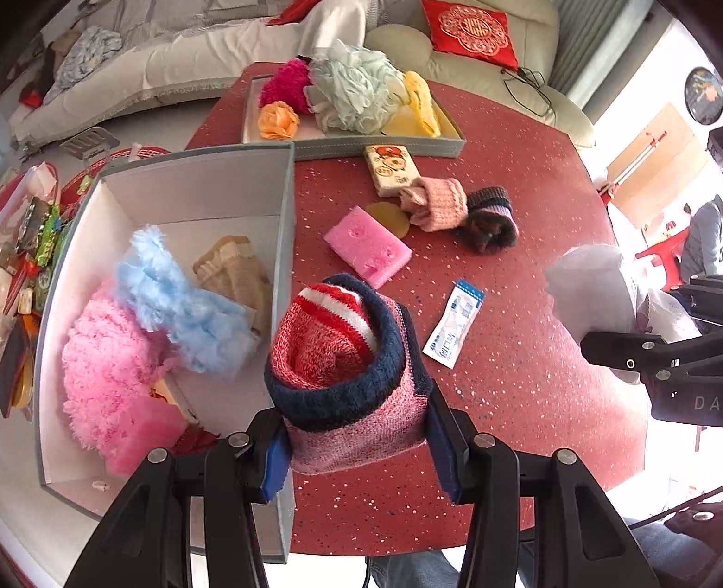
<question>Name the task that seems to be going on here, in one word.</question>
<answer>Sorting</answer>
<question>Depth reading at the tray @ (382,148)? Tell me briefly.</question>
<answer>Looking through the camera, the tray @ (382,148) is about 32.0 cm away.</answer>
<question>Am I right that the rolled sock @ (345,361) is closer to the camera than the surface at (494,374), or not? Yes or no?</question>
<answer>yes</answer>
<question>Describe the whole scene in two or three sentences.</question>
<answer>A black gripper holds a rolled-up red, white and navy knitted item above a speckled red table. An open grey-edged box on the left holds fluffy pink and blue things, and a shallower one at the back holds a pale green mesh puff and other colourful items. Another gripper is holding something white on the right, and a sofa and an armchair with a red cushion are in the background.</answer>
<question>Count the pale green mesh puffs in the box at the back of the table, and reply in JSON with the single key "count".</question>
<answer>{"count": 1}</answer>
